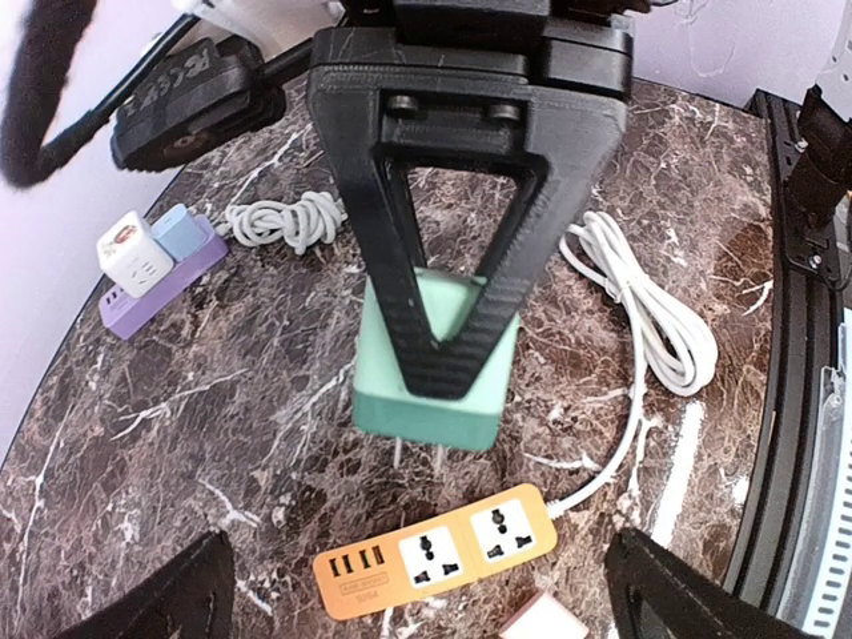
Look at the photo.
Numbering them 1 and 2 from the left in this photo, which gets number 1, the teal plug @ [466, 422] or the purple power strip @ [125, 313]?
A. the purple power strip
B. the teal plug
A. the purple power strip
If one arm comes in from the left edge of the photo and another from the right, which arm is nearer to the purple power strip @ [125, 313], left or right?
A. left
B. right
A. left
Pulled directly away from the camera, would the teal plug @ [466, 422] lead the way ahead of the purple power strip @ [125, 313]?
A. no
B. yes
A. no
If a depth cutoff kept only the closer of the purple power strip @ [125, 313] and the teal plug @ [466, 422], would the purple power strip @ [125, 313] be cut out?
A. yes
B. no
A. yes
